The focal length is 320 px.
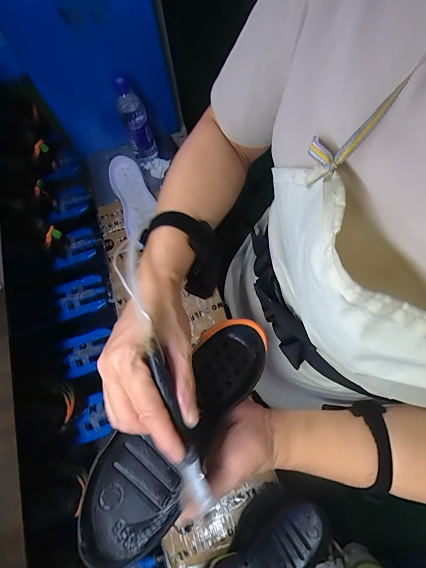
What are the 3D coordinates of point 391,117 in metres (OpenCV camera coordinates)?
(0.103, -0.096, 0.182)

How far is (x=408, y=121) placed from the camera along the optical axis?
181 mm

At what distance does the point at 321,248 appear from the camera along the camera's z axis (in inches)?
8.17

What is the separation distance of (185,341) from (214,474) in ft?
0.444

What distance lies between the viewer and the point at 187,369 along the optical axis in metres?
0.263

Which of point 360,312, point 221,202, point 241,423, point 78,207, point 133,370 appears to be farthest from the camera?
point 78,207

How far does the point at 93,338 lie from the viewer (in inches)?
29.97

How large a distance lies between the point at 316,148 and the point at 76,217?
870 millimetres

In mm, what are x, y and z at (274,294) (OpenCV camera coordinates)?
(69, 11, 352)

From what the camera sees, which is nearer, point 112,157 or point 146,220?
point 146,220

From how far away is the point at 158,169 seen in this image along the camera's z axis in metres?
0.883

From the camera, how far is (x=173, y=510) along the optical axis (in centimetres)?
27.7

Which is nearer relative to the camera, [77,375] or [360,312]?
[360,312]

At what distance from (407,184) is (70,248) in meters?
0.834

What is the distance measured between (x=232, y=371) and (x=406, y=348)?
0.198m

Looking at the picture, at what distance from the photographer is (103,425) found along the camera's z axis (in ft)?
2.307

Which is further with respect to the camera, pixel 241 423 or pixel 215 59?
pixel 215 59

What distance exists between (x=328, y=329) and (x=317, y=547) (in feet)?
1.658

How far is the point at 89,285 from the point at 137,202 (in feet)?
0.802

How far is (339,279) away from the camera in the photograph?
0.620 ft

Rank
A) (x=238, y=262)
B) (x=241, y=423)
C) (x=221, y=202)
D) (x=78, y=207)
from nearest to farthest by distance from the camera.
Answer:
1. (x=241, y=423)
2. (x=221, y=202)
3. (x=238, y=262)
4. (x=78, y=207)

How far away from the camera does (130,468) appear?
0.300 m

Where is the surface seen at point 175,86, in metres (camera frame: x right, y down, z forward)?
(-0.098, -0.518, 0.831)
